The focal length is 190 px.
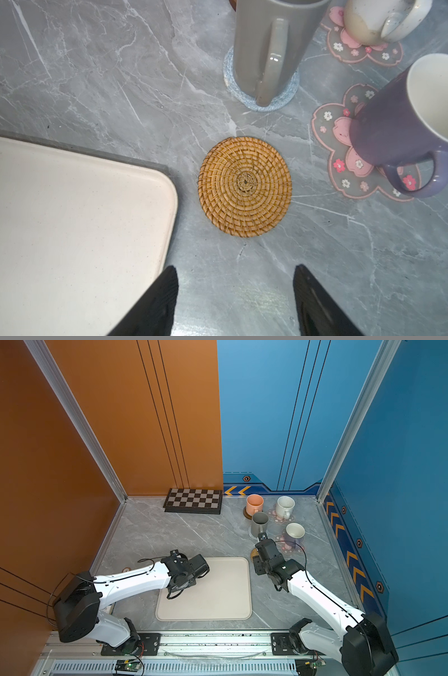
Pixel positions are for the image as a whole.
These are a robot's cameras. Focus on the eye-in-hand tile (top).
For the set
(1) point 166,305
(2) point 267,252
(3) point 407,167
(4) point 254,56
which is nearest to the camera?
(1) point 166,305

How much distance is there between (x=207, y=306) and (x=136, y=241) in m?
0.093

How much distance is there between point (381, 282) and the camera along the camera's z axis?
0.667 ft

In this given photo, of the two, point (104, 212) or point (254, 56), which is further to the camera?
point (104, 212)

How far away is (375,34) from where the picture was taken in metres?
0.249

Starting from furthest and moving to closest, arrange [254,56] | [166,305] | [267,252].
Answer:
[267,252]
[254,56]
[166,305]

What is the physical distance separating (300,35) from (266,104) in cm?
5.8

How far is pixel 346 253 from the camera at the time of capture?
20.9 cm

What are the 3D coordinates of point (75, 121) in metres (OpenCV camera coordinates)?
(-0.172, -0.051, 0.237)

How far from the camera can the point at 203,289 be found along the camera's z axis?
0.198 m

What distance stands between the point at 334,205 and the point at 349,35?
0.248 meters

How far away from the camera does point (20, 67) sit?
252 mm

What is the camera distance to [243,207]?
0.212 meters

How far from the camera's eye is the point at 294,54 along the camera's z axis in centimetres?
17.7

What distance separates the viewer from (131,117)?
0.241 metres

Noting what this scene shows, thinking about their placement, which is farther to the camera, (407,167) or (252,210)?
(407,167)

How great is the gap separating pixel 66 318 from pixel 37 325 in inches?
0.93

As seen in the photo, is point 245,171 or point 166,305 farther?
point 245,171

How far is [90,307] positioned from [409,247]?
0.340m

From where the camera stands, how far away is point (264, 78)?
0.155 m

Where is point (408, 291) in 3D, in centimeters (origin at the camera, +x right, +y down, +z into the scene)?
(20.1, 12.6, 20.2)

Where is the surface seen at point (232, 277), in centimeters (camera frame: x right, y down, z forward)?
(1.0, 10.5, 20.2)

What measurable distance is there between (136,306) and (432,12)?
1.777 ft
